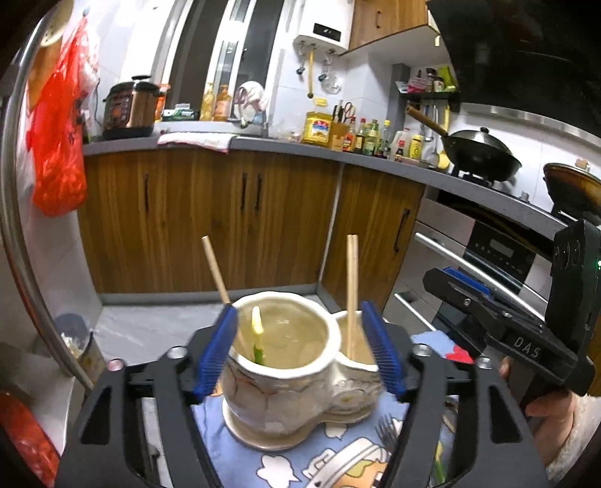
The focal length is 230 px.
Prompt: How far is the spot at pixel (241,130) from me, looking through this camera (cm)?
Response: 118.4 centimeters.

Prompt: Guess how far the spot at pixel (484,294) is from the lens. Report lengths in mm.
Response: 115 millimeters.

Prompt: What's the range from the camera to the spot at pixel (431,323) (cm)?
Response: 59.8 centimeters.

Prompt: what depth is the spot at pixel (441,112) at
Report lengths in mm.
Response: 939 millimeters.

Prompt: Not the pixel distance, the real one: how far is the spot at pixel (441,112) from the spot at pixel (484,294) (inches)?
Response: 51.6 inches.

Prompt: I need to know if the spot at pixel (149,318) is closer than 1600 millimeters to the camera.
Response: Yes.

